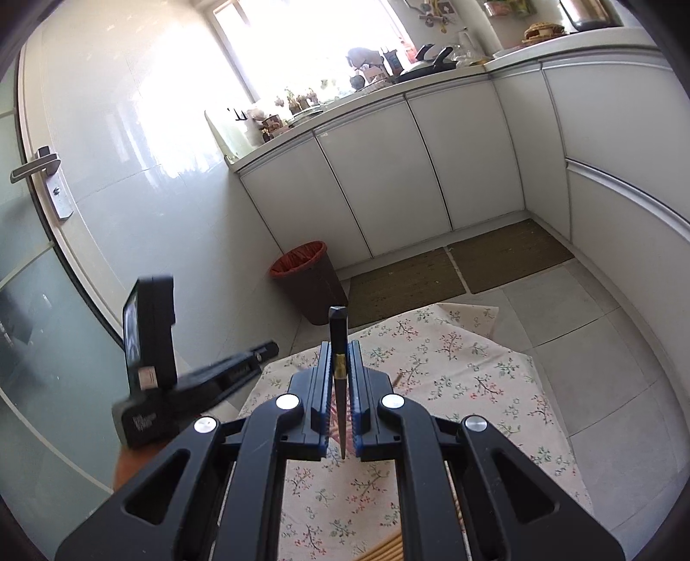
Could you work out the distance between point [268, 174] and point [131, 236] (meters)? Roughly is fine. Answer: 0.69
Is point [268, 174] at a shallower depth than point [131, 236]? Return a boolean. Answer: False
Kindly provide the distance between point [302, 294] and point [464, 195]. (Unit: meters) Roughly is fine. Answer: 0.82
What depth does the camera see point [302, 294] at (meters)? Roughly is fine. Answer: 1.07
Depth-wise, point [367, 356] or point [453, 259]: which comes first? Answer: point [367, 356]
